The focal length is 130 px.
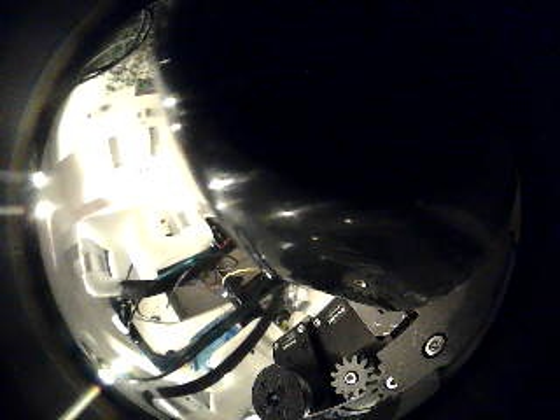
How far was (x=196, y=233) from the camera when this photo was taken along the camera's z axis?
0.274 meters

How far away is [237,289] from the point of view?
2.821 ft

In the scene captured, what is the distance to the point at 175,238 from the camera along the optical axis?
9.43 inches
